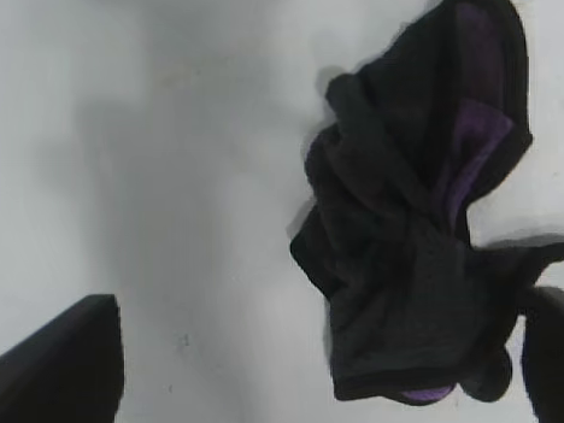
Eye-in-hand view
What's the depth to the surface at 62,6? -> Its depth is about 26.5 centimeters.
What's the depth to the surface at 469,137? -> Its depth is about 19.2 centimeters.
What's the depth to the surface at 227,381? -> Its depth is about 26.5 centimeters.
